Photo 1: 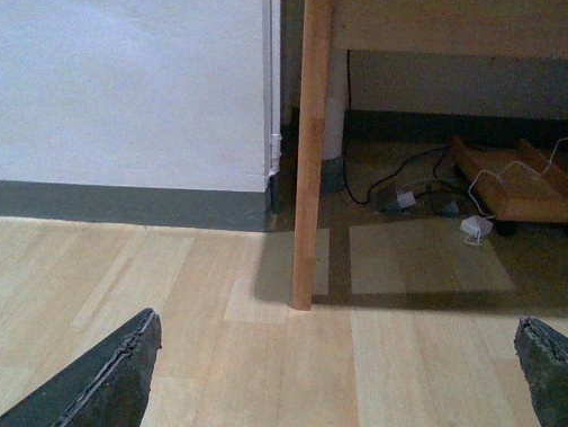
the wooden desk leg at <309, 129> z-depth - 71 centimeters
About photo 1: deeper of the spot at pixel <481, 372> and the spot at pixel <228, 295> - the spot at pixel <228, 295>
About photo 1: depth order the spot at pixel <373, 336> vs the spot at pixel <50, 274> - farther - the spot at pixel <50, 274>
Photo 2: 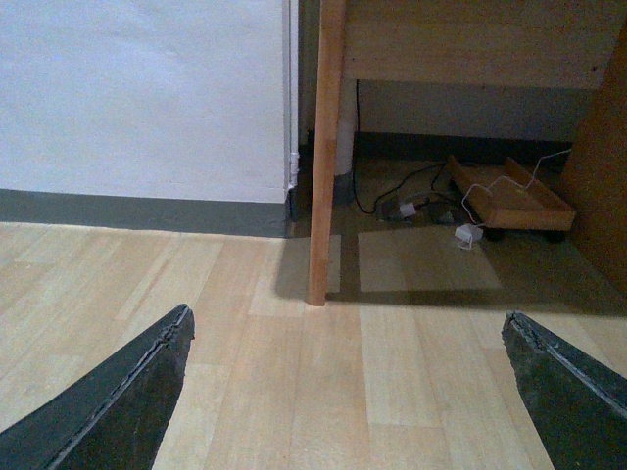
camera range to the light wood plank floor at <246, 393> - 70 centimeters
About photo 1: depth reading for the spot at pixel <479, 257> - 106 centimeters
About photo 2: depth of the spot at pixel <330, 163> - 74 centimeters
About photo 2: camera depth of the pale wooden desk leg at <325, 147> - 73 centimeters
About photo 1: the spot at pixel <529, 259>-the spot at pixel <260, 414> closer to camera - the spot at pixel <260, 414>
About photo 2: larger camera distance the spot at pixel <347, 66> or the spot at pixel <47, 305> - the spot at pixel <47, 305>
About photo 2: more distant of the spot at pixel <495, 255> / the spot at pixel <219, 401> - the spot at pixel <495, 255>
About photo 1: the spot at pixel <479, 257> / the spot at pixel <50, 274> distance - 98 centimeters
